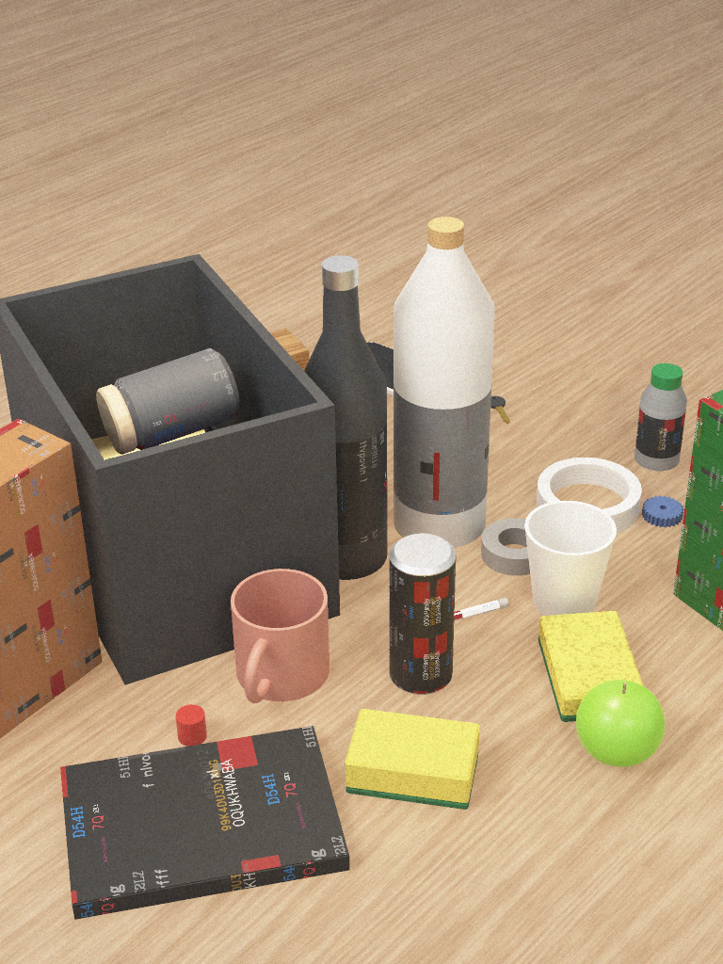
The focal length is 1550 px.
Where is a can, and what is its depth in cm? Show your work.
Position in the image: (421, 613)
Edges: (389, 614), (454, 614)
Apparent size = 454 - 389 = 65 px
True size: about 5.2 cm
Depth = focal length * true size / apparent size = 1550 * 5.2 / 65 = 124.0 cm
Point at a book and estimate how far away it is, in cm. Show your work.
Position in the image: (200, 822)
Edges: (66, 843), (332, 796)
Apparent size = sqrt((332 - 66)^2 + (843 - 796)^2) = 270 px
True size: about 20.0 cm
Depth = focal length * true size / apparent size = 1550 * 20.0 / 270 = 114.8 cm
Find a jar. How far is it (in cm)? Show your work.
Position in the image: (168, 401)
Edges: (104, 423), (233, 380)
Apparent size = sqrt((233 - 104)^2 + (423 - 380)^2) = 136 px
True size: about 11.8 cm
Depth = focal length * true size / apparent size = 1550 * 11.8 / 136 = 134.5 cm
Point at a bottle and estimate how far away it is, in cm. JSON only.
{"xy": [354, 421], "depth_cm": 131.4}
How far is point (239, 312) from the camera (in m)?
1.37
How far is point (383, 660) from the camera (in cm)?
132.1
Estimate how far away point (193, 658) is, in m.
1.32
